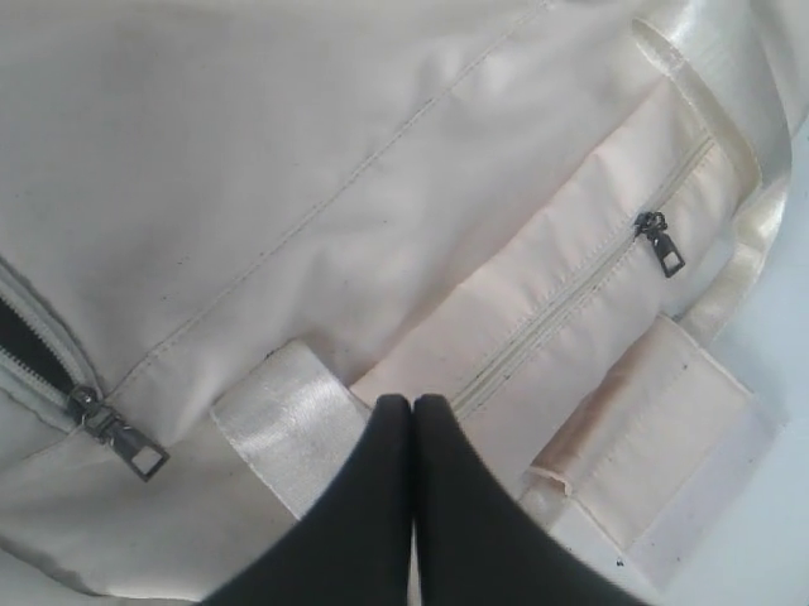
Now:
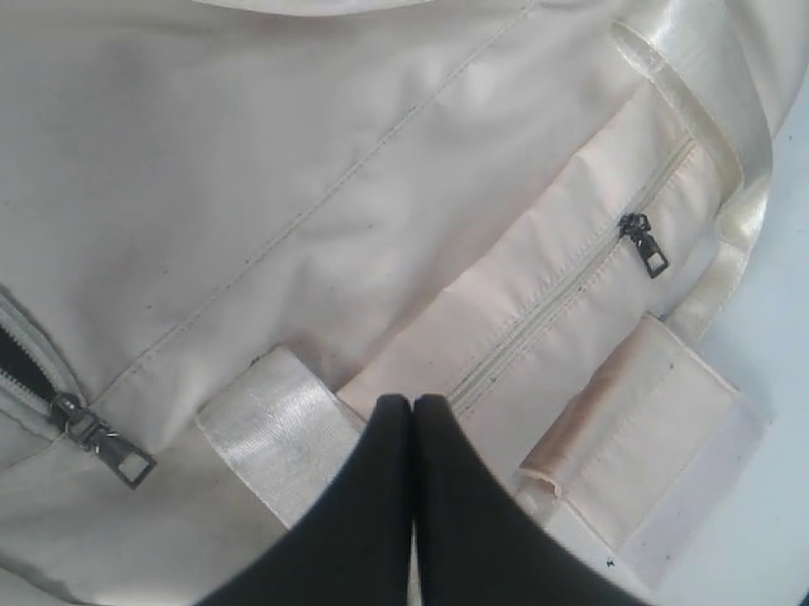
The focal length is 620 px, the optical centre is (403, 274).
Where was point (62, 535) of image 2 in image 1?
[76, 525]
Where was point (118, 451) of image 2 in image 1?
[132, 444]
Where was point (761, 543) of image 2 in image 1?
[772, 545]
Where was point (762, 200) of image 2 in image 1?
[781, 201]
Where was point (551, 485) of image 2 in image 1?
[562, 484]
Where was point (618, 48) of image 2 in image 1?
[638, 45]
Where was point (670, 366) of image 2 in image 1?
[684, 366]
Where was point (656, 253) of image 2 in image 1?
[672, 252]
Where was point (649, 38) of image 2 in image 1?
[669, 36]
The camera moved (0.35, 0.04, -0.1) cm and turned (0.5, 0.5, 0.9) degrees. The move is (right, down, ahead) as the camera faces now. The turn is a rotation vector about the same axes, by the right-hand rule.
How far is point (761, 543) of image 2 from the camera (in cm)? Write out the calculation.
Same point in image 1: (772, 545)
Lens distortion: small
Without the rotation = (772, 545) rotated by (-0.5, -0.5, -0.9) degrees = (770, 544)
Disparity in x = 770 − 761 = 9 px, too small to triangulate
Depth ≈ 30.4 cm
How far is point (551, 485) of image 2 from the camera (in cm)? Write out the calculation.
Same point in image 1: (562, 484)
Lens distortion: small
Without the rotation = (562, 484) rotated by (-0.5, -0.5, -0.9) degrees = (560, 487)
Disparity in x = 560 − 551 = 9 px, too small to triangulate
Depth ≈ 28.5 cm
